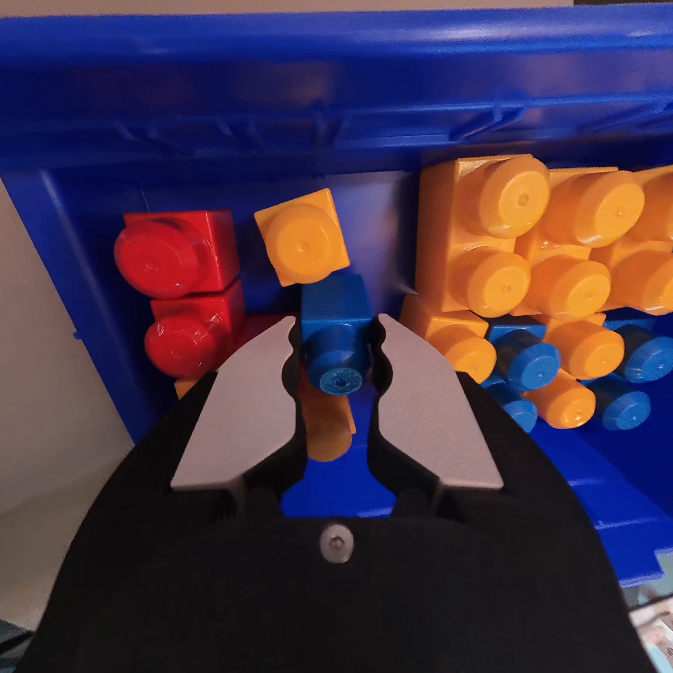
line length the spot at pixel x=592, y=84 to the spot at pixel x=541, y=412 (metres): 0.142
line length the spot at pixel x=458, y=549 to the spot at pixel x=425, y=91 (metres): 0.091
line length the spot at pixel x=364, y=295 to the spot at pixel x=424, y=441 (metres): 0.081
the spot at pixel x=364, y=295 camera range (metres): 0.138
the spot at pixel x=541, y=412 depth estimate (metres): 0.156
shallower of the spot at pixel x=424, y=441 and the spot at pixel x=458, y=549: spot at pixel x=458, y=549
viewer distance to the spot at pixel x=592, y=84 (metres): 0.068
